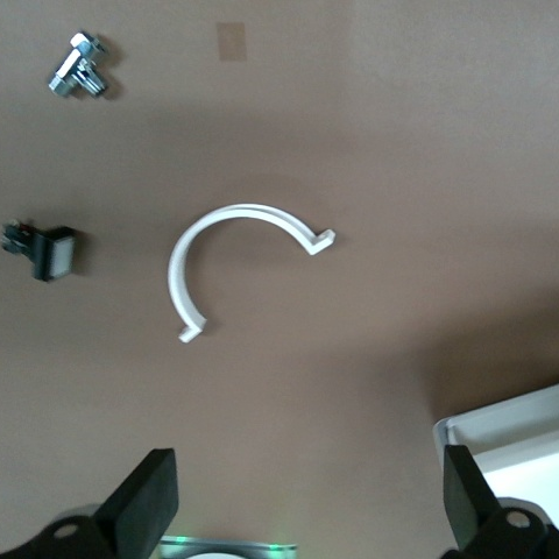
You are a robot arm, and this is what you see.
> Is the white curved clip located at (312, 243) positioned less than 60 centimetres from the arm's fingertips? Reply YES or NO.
YES
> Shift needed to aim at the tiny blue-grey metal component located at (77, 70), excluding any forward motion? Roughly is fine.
Left: 21 centimetres / up: 22 centimetres
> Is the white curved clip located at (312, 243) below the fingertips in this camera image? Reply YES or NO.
NO
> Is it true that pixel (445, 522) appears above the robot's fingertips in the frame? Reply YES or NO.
NO
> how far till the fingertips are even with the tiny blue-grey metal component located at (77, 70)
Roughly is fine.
23 centimetres
